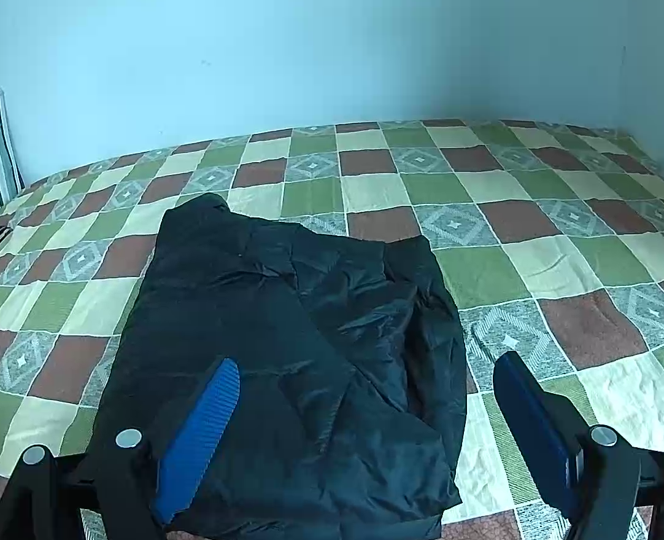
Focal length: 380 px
Input: Where in the image do you see the checked bed sheet, and how far from the camera (in mm)?
Output: <608, 280>, 383 mm
Input: Now find how far the black puffy jacket at <301, 341> is from the point at <63, 405>. Tell me briefly.
Output: It comes to 307 mm.
Input: What's the spatial distance between the point at <482, 123> and the point at <246, 133>? Tell me briefly.
Output: 600 mm or so.
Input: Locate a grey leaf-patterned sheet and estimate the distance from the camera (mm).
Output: No grey leaf-patterned sheet in view, so I can't say.
